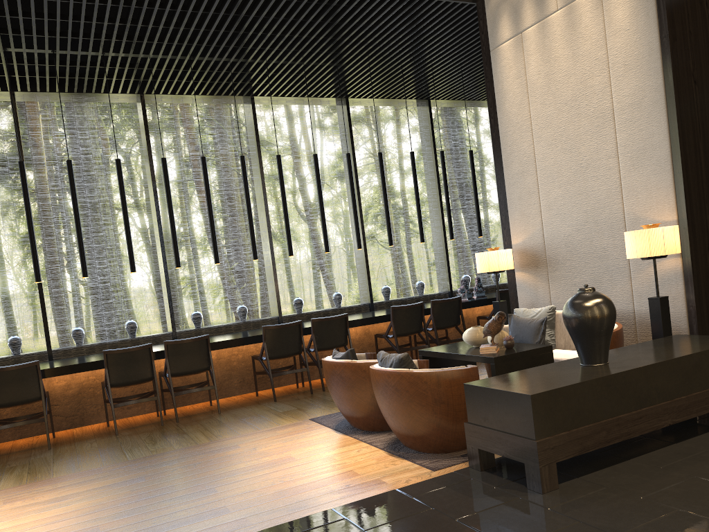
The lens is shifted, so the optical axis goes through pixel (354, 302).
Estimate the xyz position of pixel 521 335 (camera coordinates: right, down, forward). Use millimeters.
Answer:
(1520, 303, 5573)

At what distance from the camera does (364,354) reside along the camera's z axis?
5.36 m

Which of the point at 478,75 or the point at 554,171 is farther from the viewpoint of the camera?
the point at 478,75

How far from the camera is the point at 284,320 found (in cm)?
889

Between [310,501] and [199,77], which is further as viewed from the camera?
[199,77]

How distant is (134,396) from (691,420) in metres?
5.10

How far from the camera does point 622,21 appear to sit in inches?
195

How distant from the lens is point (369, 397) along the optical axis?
4.71 meters

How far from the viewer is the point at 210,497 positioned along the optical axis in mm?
3756

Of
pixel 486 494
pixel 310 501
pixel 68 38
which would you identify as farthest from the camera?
pixel 68 38

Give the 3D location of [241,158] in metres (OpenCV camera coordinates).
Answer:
(-1.35, -1.73, 7.38)

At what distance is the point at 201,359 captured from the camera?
637cm

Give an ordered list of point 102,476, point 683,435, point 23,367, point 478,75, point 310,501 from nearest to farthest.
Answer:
point 310,501 → point 683,435 → point 102,476 → point 23,367 → point 478,75

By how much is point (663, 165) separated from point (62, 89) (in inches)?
268

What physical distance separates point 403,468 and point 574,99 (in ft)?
12.1

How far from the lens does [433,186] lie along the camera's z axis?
1016 centimetres

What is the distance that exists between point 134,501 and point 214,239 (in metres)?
3.92

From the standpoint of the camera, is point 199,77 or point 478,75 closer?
point 199,77

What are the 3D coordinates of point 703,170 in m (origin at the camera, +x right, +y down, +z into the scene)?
(2.70, -1.02, 4.75)

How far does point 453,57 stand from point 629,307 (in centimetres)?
445

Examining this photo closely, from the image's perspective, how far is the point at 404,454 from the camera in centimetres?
415

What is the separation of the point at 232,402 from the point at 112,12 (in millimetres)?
4237

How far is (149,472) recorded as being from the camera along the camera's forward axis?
447 centimetres
